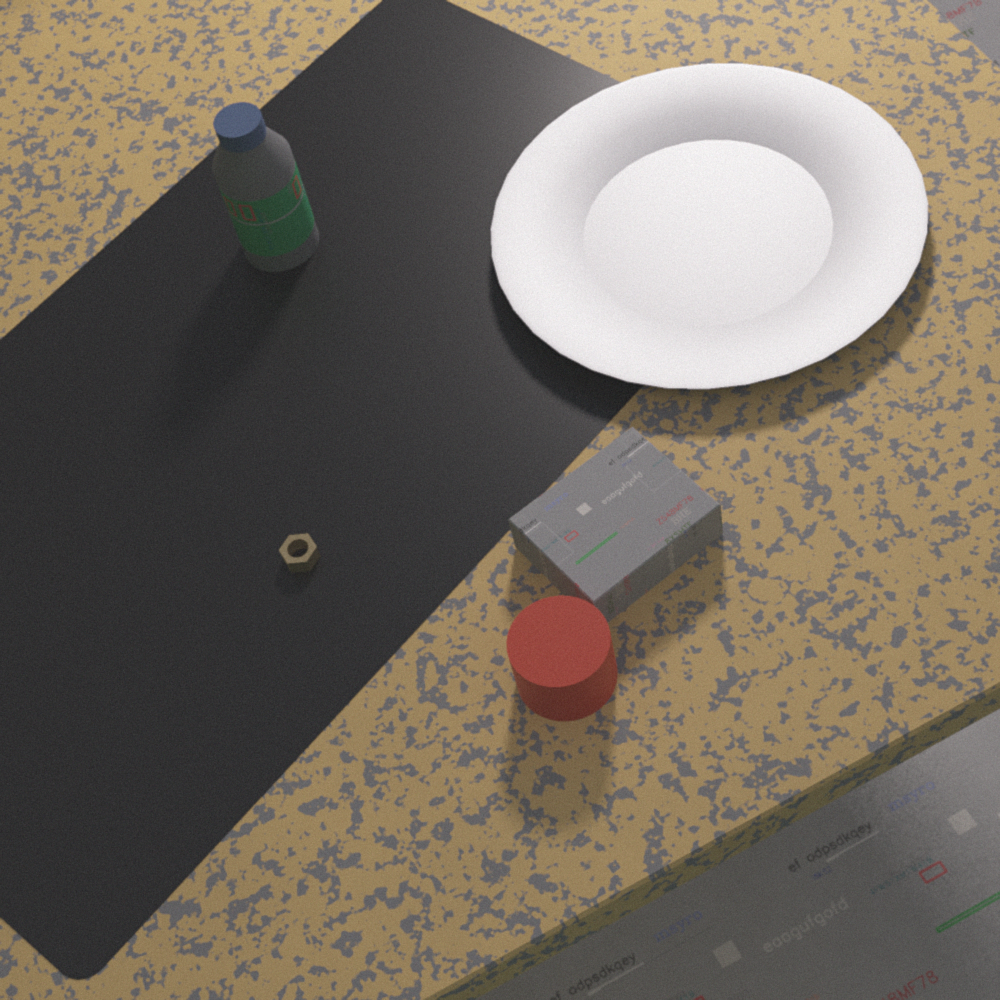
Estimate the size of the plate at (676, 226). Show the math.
Physical size ≈ 26.7 cm
Endpoints: (492, 226), (926, 226)
Apparent size = 926 − 492 = 434 px
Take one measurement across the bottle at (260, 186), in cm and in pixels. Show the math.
Physical size ≈ 4.9 cm
Endpoints: (224, 199), (298, 173)
Apparent size = √((298 − 224)² + (199 − 173)²) = 78 px
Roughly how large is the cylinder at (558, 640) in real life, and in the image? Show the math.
Physical size ≈ 6.7 cm
Endpoints: (547, 597), (578, 719)
Apparent size = √((578 − 547)² + (719 − 597)²) = 126 px
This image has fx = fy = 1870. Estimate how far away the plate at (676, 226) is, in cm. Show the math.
Distance from the camera = focal length × physical size / apparent size = 1870 × 26.7 / 434 = 115.0 cm
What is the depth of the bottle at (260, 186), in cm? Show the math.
Distance from the camera = focal length × physical size / apparent size = 1870 × 4.9 / 78 = 117.5 cm
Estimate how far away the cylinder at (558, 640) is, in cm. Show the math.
Distance from the camera = focal length × physical size / apparent size = 1870 × 6.7 / 126 = 99.4 cm
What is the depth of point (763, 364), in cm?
108.8
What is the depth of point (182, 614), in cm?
106.8
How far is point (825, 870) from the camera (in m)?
1.61
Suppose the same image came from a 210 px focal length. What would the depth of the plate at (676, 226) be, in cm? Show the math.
Distance from the camera = focal length × physical size / apparent size = 210 × 26.7 / 434 = 12.9 cm
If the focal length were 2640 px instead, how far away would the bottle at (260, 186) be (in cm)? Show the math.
Distance from the camera = focal length × physical size / apparent size = 2640 × 4.9 / 78 = 165.8 cm
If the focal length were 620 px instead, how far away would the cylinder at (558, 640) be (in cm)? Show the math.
Distance from the camera = focal length × physical size / apparent size = 620 × 6.7 / 126 = 33.0 cm
